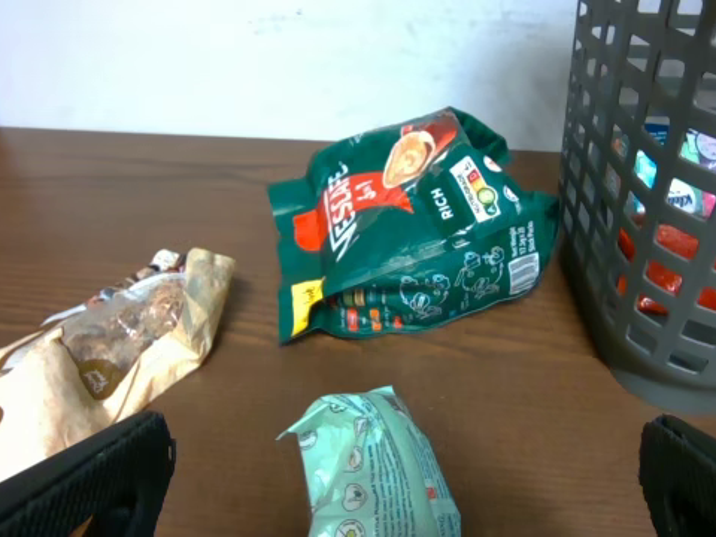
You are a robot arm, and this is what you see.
What translation, sideways and vertical only, points the jaws at the small teal packet?
[A] left 10 mm / up 101 mm [B] left 10 mm / down 101 mm
=> [B]
Along the approach direction, how far is the small teal packet past the fingertips?
[A] 69 mm [B] 113 mm
=> [A]
